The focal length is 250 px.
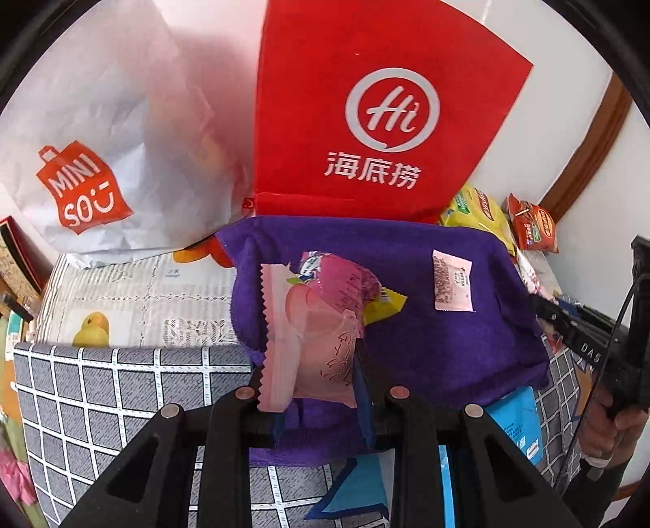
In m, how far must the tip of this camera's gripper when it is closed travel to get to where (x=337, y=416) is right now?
0.082

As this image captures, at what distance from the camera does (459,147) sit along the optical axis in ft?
0.632

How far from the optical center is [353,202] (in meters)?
0.251

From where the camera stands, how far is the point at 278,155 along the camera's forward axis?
197 millimetres

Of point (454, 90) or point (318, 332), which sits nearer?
point (318, 332)

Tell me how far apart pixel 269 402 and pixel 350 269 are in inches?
4.75

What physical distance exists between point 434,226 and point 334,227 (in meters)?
0.128

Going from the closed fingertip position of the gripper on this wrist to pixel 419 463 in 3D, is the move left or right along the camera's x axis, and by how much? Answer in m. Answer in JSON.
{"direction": "right", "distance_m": 0.024}

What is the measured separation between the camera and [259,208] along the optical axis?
0.807 feet

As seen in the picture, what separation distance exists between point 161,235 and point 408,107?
24.9 cm

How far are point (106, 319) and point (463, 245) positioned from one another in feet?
1.393

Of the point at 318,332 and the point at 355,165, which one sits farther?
the point at 355,165

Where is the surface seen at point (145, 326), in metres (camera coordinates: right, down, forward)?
(-0.160, 0.041, 0.185)

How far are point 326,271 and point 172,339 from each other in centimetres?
14.4

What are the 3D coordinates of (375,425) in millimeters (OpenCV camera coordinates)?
(17, 43, 65)

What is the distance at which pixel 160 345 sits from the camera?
7.04 inches

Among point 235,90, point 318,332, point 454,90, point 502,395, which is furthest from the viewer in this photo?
point 235,90

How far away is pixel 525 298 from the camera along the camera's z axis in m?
0.245

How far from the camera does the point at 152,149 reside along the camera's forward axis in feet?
0.406

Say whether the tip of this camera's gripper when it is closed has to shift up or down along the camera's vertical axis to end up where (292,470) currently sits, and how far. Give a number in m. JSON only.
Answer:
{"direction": "down", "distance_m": 0.109}

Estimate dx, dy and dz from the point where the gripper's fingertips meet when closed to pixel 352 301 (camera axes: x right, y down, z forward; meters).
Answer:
(0.021, -0.023, 0.026)

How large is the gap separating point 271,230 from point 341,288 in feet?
0.351

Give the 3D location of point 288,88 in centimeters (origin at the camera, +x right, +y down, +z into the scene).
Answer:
(-2.4, -14.4, 14.3)

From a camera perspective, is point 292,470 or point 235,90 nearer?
point 292,470

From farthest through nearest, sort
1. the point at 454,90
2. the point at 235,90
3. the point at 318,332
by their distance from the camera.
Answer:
the point at 235,90, the point at 454,90, the point at 318,332

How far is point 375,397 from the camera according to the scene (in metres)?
0.074

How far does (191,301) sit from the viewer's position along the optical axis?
210 mm
